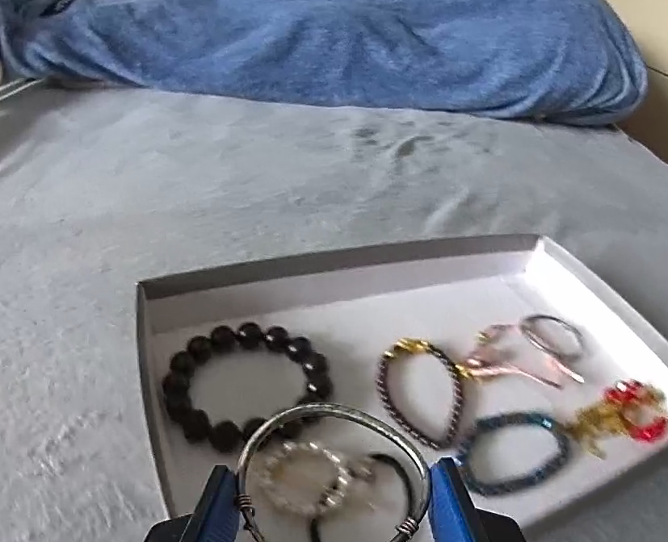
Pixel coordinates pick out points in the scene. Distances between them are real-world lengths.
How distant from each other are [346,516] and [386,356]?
0.338 ft

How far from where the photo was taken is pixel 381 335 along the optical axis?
0.294 m

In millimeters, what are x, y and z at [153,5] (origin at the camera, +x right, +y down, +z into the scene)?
(-326, -507, 789)

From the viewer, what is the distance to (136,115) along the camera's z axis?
2.145ft

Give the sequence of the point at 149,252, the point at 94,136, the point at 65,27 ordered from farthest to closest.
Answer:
the point at 65,27, the point at 94,136, the point at 149,252

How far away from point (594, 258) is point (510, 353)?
0.217m

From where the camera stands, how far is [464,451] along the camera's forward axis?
0.222 metres

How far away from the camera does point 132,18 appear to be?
2.524 ft

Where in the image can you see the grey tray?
[535,509]

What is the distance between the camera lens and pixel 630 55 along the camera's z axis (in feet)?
2.908

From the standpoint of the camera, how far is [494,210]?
489mm

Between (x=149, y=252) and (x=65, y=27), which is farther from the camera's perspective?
(x=65, y=27)

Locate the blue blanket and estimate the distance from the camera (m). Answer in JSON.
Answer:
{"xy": [337, 32], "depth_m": 0.832}

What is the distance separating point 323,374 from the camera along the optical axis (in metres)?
0.251

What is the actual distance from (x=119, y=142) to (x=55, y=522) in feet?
1.590

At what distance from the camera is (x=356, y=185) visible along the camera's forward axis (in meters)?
0.488

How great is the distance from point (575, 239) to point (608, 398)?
25.1 centimetres

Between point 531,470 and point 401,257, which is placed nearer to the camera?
point 531,470

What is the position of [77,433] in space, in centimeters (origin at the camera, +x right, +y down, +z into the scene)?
(-12.6, 7.4, 20.9)
